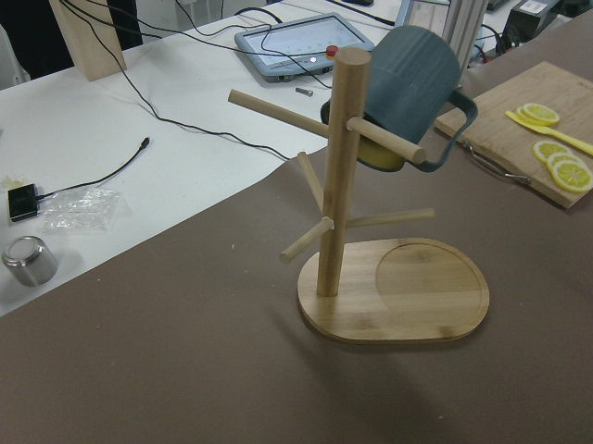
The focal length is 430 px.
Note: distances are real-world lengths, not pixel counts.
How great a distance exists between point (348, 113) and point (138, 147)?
0.63 metres

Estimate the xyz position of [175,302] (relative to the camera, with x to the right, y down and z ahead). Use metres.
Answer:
(-0.137, 0.089, 0.487)

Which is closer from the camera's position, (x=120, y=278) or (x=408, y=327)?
(x=408, y=327)

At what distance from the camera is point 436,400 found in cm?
41.8

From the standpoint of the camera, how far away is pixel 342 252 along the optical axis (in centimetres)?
42.8

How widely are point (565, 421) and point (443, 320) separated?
0.463 ft

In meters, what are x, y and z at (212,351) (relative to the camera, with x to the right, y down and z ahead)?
(-0.088, 0.132, 0.449)

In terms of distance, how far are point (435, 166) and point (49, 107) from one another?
86.9 centimetres

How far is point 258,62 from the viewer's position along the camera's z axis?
0.99 meters

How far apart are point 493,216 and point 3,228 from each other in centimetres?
75.3

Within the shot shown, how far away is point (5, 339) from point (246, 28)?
3.160 feet

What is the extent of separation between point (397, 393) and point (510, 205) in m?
0.32

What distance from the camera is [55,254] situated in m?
0.66

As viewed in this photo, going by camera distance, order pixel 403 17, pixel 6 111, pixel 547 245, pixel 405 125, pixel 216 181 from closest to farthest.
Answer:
pixel 405 125
pixel 547 245
pixel 216 181
pixel 6 111
pixel 403 17

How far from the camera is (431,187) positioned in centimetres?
61.7

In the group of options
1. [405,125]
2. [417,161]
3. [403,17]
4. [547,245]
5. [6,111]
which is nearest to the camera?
[417,161]

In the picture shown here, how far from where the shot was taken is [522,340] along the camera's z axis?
461mm

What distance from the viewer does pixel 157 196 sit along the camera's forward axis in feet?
2.45

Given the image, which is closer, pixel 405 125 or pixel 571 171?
pixel 405 125

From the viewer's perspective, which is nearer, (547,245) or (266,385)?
(266,385)

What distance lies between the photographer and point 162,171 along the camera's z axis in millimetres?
786

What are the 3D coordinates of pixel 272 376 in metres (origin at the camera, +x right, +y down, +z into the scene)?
(-0.024, 0.153, 0.432)

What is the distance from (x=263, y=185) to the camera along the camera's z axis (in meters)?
0.61
